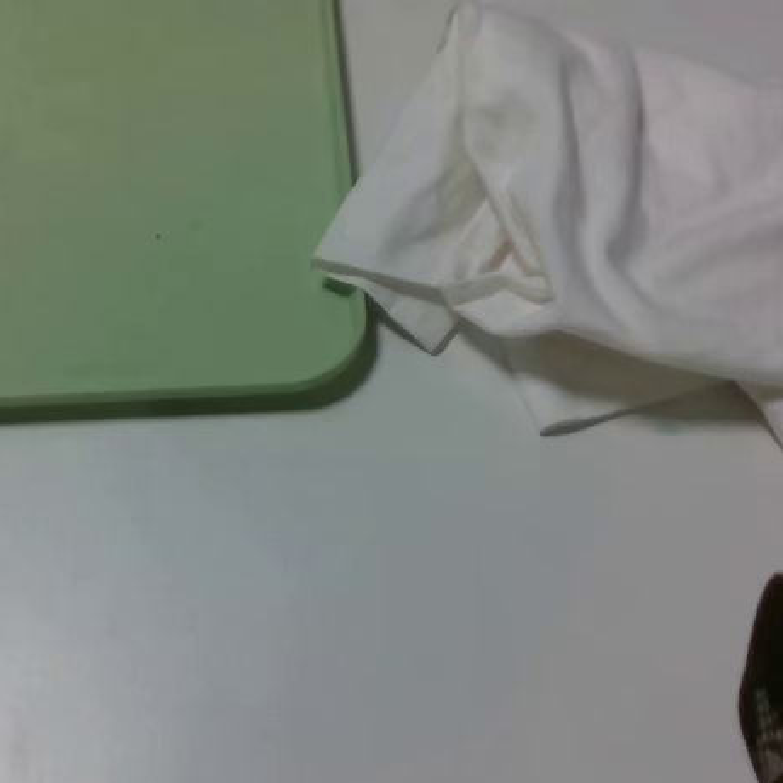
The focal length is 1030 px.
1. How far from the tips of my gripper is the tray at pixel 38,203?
326 mm in a straight line.
